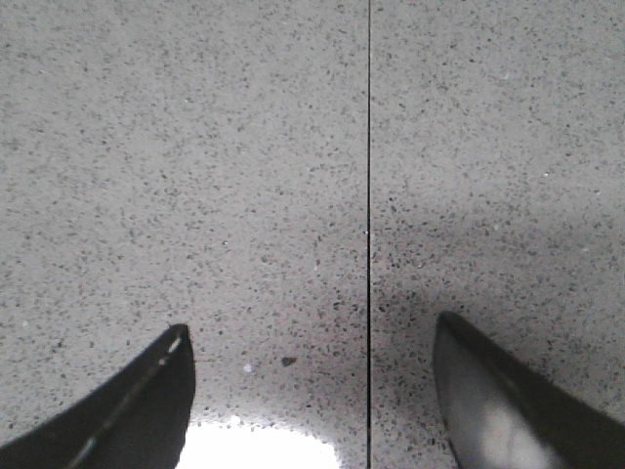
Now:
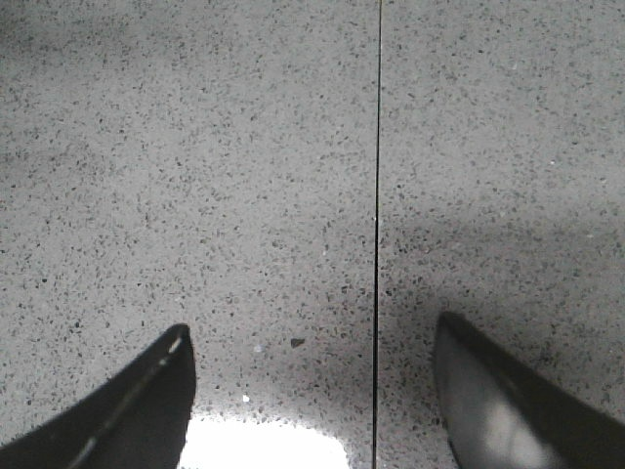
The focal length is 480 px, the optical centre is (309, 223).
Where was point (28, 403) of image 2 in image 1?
[10, 426]
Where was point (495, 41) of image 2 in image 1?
[486, 50]
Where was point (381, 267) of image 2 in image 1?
[373, 282]
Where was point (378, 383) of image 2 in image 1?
[372, 403]
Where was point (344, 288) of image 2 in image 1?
[336, 305]
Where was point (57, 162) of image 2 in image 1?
[37, 175]
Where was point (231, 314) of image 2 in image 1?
[220, 332]
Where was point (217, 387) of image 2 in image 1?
[206, 408]
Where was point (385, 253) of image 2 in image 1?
[377, 268]
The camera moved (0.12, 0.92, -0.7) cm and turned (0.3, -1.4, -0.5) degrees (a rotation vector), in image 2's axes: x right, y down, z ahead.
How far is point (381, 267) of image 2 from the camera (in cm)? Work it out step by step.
In image 1: (373, 282)
Lens distortion: small
Corrected for the turn = (373, 282) rotated by (-0.3, 1.4, 0.5) degrees = (384, 285)
Shift in y = 285 - 267 = 18 px
Pixels from centre = 285 - 223 = 62 px
Depth = (focal length * move down - pixels from centre * move ahead) / shift = (480 * 0.92 - 62 * (-0.7)) / 18 = (441.6 - (-43.4)) / 18 = 485 / 18 = 26.9 cm
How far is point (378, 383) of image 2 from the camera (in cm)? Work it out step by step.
In image 1: (372, 403)
Lens distortion: small
Corrected for the turn = (372, 403) rotated by (-0.3, 1.4, 0.5) degrees = (383, 407)
Shift in y = 407 - 383 = 24 px
Pixels from centre = 407 - 223 = 184 px
Depth = (focal length * move down - pixels from centre * move ahead) / shift = (480 * 0.92 - 184 * (-0.7)) / 24 = (441.6 - (-128.8)) / 24 = 570.4 / 24 = 23.8 cm
